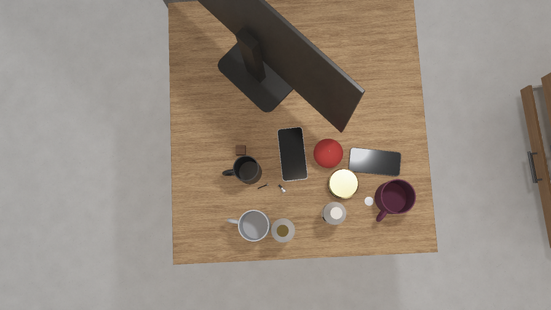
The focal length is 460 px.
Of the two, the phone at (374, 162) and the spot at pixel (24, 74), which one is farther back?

the spot at pixel (24, 74)

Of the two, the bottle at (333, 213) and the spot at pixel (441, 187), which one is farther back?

the spot at pixel (441, 187)

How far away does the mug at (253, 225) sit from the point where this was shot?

4.3 feet

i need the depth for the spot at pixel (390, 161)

4.3 feet

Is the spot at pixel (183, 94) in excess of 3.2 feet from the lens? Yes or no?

yes

